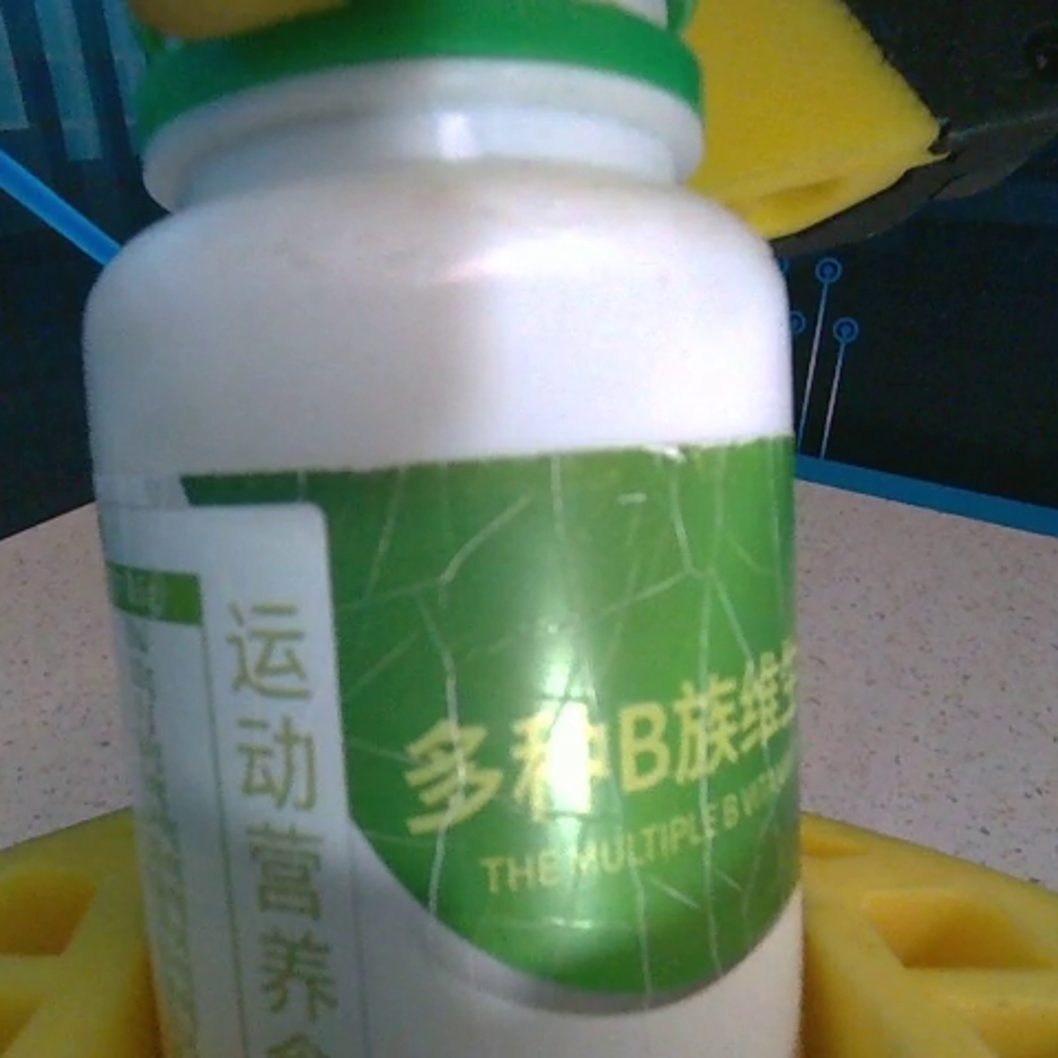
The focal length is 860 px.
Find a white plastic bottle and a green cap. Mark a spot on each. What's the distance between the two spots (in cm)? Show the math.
White plastic bottle: at (439, 375), depth ≈ 4.5 cm
Green cap: at (591, 34), depth ≈ 4.9 cm
Offset across the image ≈ 2.2 cm
Depth offset = 4.9 - 4.5 = 0.4 cm
Straight-line distance = √(offset across the image² + depth offset²) = √(2.2² + 0.4²) = 2.2 cm
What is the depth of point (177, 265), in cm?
4.9
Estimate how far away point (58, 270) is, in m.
0.519
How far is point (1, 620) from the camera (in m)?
0.451
